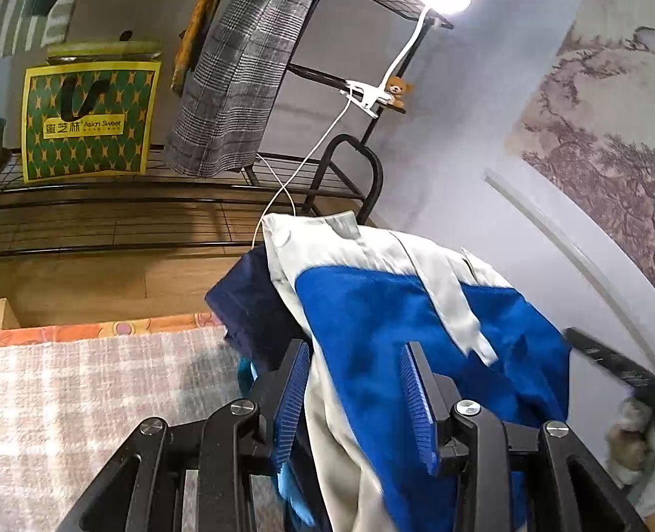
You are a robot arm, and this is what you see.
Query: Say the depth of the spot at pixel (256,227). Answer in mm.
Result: 1078 mm
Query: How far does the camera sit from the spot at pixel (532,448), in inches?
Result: 2.4 in
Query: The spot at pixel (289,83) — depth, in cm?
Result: 107.2 cm
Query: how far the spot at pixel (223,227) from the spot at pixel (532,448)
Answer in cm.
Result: 105.0 cm
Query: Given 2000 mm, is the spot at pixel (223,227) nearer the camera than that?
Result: yes
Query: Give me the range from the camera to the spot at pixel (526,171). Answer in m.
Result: 0.847 m
